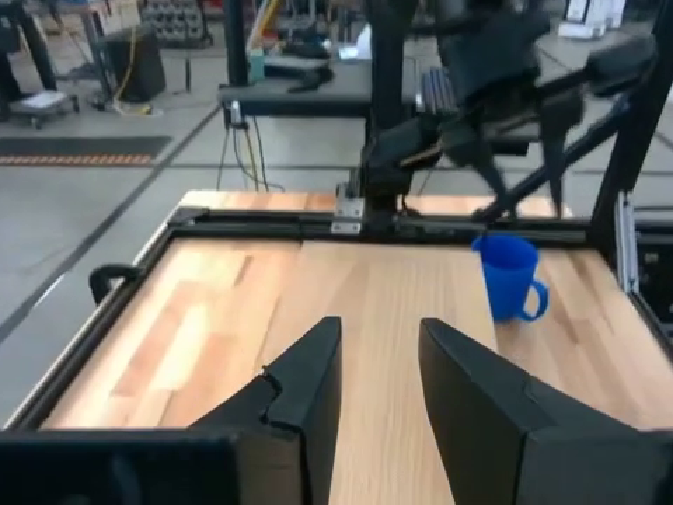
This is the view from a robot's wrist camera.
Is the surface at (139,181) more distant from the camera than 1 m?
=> yes
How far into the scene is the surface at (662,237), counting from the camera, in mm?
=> Looks like 753 mm.
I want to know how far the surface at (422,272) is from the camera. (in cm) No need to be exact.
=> The camera is 48 cm from the surface at (422,272).
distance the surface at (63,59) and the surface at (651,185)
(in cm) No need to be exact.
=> They're about 499 cm apart.
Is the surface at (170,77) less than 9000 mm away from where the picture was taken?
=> yes
